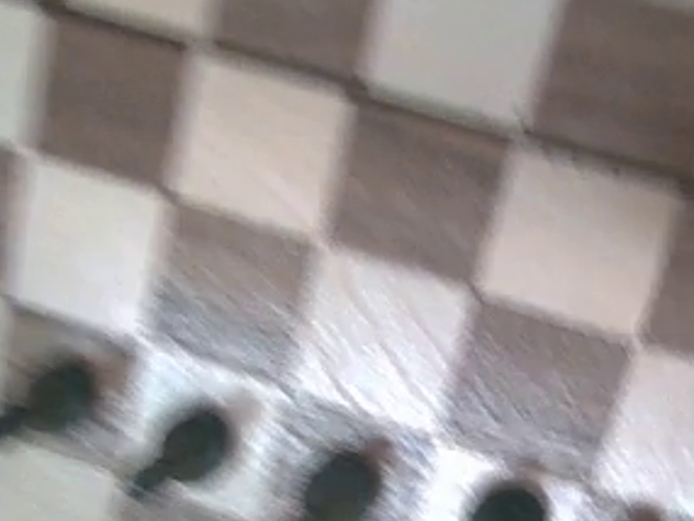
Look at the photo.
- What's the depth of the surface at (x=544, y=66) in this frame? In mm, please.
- Close to 163 mm.
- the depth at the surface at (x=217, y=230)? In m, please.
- Approximately 0.188 m.
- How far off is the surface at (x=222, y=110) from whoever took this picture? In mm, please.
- Estimated at 184 mm.
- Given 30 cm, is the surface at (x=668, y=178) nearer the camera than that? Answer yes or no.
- Yes
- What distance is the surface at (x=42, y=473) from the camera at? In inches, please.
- Roughly 8.3 in.
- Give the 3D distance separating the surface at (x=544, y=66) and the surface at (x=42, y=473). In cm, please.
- Somewhere around 13.3 cm.
